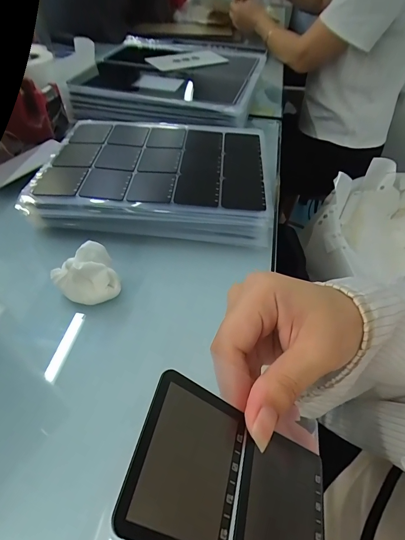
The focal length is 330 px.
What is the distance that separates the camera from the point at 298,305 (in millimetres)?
179

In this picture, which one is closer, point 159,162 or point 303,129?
point 159,162

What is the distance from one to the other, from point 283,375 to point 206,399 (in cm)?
4.0

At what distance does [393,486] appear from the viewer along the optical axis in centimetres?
28.6

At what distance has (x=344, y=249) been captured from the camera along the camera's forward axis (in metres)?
0.687

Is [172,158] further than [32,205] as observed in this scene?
Yes

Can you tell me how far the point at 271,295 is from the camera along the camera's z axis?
17.7 cm

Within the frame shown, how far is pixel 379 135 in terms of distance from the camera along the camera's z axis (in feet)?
3.049

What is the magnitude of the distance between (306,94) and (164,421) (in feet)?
3.803

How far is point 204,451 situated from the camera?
135mm

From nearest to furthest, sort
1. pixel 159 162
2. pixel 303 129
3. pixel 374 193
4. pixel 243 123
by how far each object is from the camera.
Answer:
pixel 159 162 < pixel 243 123 < pixel 374 193 < pixel 303 129

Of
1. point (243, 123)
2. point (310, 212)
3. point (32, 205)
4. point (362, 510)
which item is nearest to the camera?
point (362, 510)

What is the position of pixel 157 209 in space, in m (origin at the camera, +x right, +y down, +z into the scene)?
(-0.049, -0.067, 0.367)

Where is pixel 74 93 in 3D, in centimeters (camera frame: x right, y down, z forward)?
(-22.1, -30.5, 57.2)

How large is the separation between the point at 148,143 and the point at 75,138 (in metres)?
0.101

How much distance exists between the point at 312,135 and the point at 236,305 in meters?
0.992

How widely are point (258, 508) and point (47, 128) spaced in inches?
22.10

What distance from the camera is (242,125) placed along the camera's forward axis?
526 mm

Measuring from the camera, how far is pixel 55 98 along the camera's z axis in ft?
1.679

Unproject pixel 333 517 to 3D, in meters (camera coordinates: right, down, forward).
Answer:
(0.118, 0.222, 0.298)

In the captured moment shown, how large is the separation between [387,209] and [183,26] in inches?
39.18

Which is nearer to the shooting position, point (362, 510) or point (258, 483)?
point (258, 483)

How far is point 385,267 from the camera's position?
28.49 inches
